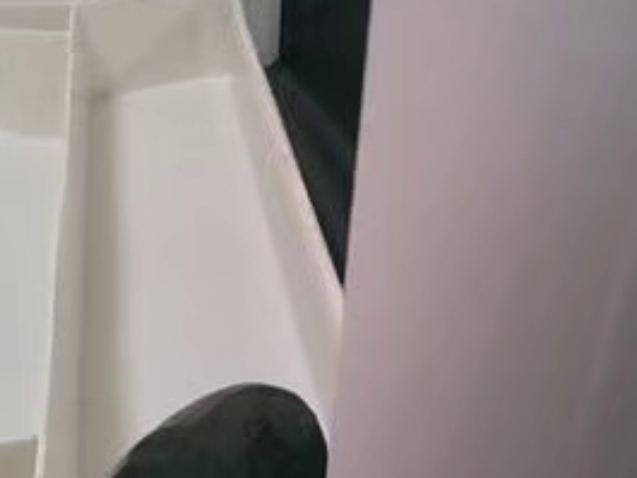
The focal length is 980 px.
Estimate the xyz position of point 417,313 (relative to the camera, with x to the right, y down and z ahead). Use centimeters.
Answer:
(0.6, 0.4, 5.5)

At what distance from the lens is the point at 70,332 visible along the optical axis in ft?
0.660

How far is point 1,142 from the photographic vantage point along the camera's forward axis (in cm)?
31.3

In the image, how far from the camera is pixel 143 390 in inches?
7.83

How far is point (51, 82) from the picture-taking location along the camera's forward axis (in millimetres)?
312

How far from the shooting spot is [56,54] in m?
0.313

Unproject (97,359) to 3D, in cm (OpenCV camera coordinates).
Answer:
(-4.7, 2.6, 21.0)

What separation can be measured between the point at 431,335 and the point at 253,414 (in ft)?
0.091

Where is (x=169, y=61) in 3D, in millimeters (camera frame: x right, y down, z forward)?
(-47, -56, 319)

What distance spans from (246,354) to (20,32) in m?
0.157

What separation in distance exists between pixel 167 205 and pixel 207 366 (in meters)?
0.071

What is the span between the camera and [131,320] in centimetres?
22.1

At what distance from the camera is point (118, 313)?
0.223 metres

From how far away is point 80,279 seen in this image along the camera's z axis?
0.229 m

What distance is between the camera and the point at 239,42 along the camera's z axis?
308 millimetres
